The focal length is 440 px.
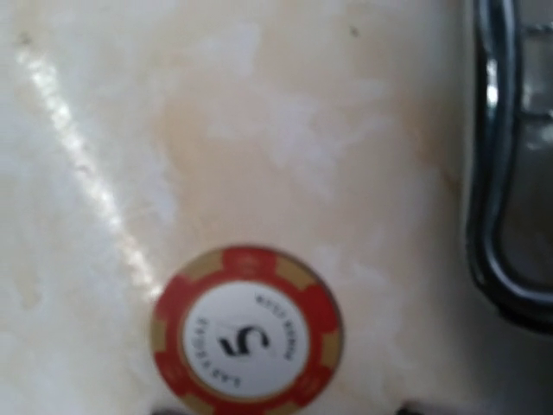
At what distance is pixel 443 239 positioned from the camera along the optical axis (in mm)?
90

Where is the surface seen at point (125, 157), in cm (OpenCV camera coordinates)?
(-3.0, -1.0, 8.9)

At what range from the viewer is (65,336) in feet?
0.305

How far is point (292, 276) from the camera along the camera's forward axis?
0.090 metres

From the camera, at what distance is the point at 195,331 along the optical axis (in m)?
0.092

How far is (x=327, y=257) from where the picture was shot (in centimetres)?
9.0

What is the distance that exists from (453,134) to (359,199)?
0.024 metres

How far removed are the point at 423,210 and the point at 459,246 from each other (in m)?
0.011

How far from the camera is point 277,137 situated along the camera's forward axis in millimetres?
88

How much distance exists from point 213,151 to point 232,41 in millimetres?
23

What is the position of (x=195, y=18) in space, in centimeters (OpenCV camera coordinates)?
(-1.6, -3.9, 8.5)

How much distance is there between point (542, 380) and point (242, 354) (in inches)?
2.87

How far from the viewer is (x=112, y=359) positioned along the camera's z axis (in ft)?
0.307

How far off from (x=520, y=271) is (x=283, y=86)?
6.5cm

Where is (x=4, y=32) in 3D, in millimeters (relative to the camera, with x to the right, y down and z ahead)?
(-60, -39, 86)

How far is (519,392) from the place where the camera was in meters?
0.093

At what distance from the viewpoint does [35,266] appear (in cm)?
9.1
